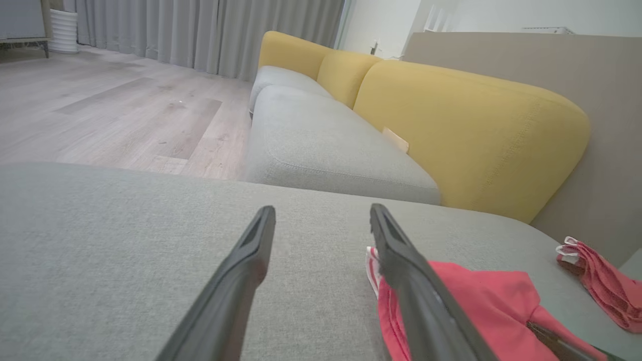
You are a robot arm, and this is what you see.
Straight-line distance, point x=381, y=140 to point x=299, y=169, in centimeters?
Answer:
approx. 45.4 cm
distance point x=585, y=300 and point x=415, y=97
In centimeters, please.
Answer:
approx. 87.1 cm
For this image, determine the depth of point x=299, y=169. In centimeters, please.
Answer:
approx. 59.4 cm
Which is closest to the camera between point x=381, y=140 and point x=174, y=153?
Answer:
point x=381, y=140
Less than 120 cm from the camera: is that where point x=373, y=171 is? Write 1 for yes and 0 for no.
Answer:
1
